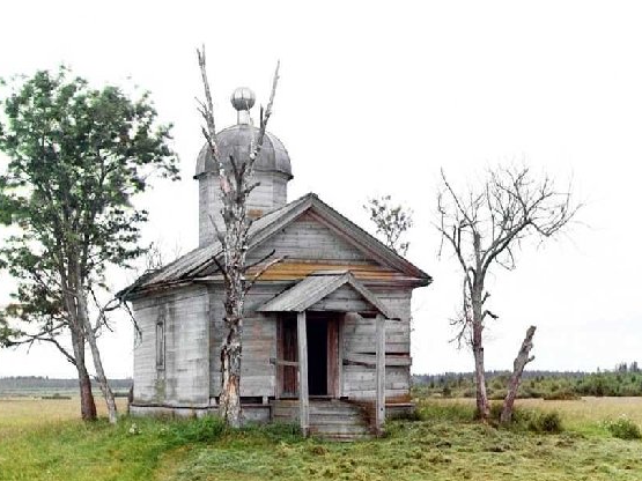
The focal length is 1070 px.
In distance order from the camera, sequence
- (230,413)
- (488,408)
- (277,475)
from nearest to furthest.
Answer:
(277,475)
(230,413)
(488,408)

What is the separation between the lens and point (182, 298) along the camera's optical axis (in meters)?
30.9

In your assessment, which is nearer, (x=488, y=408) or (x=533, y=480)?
(x=533, y=480)

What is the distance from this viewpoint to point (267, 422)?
92.7 feet

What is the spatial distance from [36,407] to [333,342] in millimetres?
29508

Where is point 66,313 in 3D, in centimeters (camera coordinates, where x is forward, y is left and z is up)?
(3650, 875, -252)

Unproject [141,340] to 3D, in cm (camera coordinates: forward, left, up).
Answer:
(3544, 598, -333)

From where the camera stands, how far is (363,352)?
98.2 feet

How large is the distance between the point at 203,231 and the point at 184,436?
532 inches

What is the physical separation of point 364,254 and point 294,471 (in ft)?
33.0

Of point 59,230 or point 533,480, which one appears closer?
point 533,480

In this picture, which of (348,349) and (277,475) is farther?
(348,349)

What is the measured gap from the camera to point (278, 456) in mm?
23266

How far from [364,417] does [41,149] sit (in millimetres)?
14231

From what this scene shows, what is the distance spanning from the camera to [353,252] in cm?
3063

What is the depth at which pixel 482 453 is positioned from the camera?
24.4 metres

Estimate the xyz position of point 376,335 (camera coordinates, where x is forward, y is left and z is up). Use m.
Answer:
(28.27, -1.47, -2.52)

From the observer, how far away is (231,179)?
35.5 metres

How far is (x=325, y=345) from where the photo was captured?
103 feet

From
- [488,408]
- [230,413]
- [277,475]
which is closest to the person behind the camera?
[277,475]

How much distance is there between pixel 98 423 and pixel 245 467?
14041mm

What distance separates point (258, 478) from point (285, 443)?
11.4 feet

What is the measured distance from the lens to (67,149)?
34.6m
